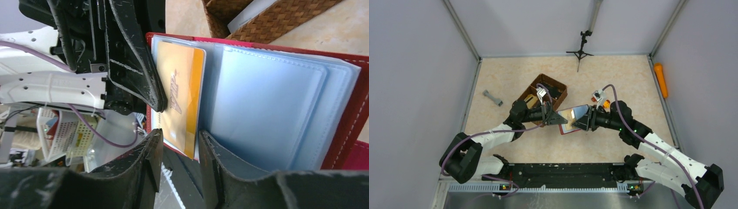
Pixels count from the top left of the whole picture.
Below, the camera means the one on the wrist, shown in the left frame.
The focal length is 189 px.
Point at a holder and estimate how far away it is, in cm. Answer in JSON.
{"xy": [348, 130], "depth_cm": 9.4}
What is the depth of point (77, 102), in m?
0.424
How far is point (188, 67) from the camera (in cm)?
13.1
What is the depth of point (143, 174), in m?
0.069
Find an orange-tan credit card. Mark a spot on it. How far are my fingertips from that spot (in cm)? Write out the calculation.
Where the fingertips would meet: at (179, 131), depth ≈ 14.9 cm
Orange-tan credit card: at (180, 93), depth ≈ 14.2 cm
Ahead = object depth − fingertip depth = 14.2 − 14.9 = -0.7 cm
Right of the fingertips ≈ 0.1 cm
Down from the fingertips ≈ -2.9 cm
Straight-line distance = √(ahead² + right² + down²) = √((-0.7)² + 0.1² + (-2.9)²) = 3.0 cm
